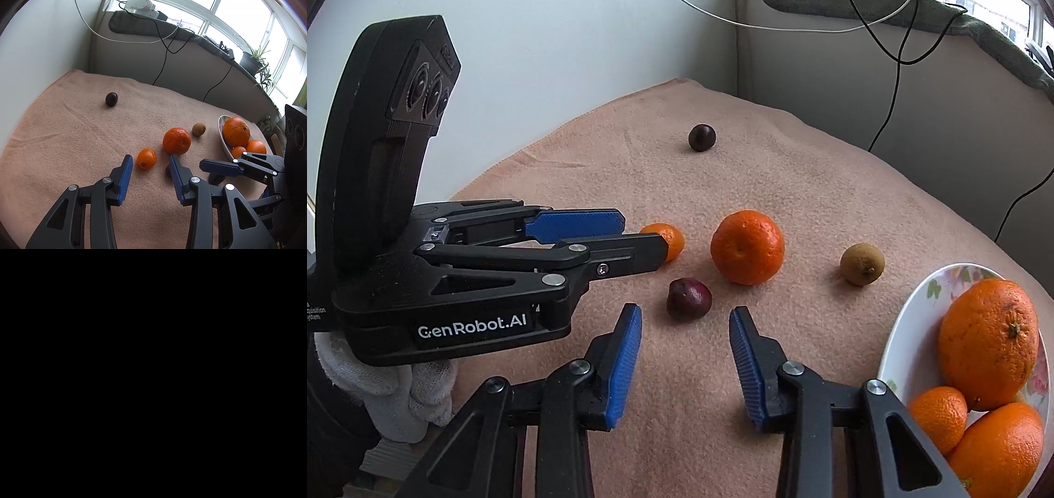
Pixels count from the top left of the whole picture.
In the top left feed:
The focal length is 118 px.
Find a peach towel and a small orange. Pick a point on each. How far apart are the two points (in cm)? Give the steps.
Peach towel: at (67, 143), depth ≈ 12.4 cm
Small orange: at (146, 158), depth ≈ 13.3 cm
Difference in the image plane ≈ 10.5 cm
Depth difference = 13.3 - 12.4 = 0.9 cm
Distance = sqrt(difference in the image plane^2 + depth difference^2) = sqrt(10.5^2 + 0.9^2) = 10.5 cm
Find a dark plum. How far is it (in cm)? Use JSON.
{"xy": [111, 99], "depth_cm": 19.0}
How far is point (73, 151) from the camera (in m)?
0.122
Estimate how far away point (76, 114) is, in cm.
16.0
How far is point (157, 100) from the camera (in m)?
0.253
